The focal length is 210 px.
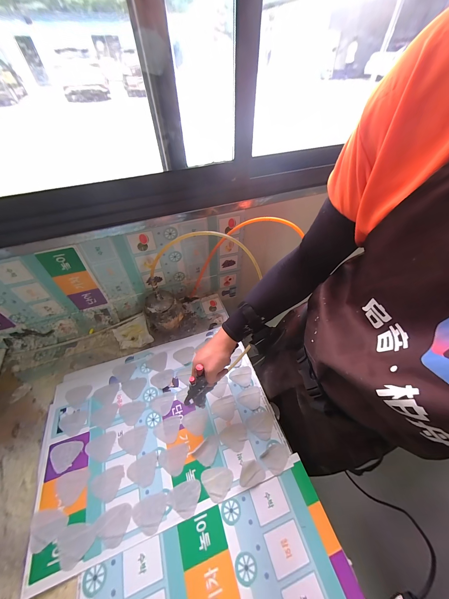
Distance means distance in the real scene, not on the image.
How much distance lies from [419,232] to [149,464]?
62.0 centimetres

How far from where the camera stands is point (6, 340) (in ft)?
2.022

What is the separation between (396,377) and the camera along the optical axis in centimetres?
22.2

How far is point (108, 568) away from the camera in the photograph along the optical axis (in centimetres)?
38.3

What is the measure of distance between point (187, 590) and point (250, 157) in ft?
2.903

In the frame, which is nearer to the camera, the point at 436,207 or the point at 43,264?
the point at 436,207

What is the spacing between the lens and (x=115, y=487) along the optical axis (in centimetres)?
45.0

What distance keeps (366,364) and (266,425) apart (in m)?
0.362

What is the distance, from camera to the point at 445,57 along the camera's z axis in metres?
0.155

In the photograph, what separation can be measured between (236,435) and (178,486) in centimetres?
15.8

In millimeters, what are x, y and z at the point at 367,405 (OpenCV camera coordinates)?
(206, 153, 308)

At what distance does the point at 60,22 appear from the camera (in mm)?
1332

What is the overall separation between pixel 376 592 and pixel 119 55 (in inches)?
123.01

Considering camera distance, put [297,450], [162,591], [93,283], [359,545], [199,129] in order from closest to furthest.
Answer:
1. [162,591]
2. [297,450]
3. [93,283]
4. [359,545]
5. [199,129]

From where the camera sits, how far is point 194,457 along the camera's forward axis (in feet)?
1.598

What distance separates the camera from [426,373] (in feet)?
0.668

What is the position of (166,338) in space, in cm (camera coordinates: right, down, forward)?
(-18.5, 12.4, 68.1)

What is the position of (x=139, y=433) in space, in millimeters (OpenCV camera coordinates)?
(-205, 323, 515)

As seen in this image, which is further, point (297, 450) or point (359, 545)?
point (359, 545)

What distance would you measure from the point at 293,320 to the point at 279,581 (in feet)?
1.585

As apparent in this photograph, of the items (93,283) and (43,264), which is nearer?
(43,264)

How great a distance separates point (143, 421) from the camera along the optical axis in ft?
1.745

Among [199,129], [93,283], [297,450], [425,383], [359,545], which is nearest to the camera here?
[425,383]
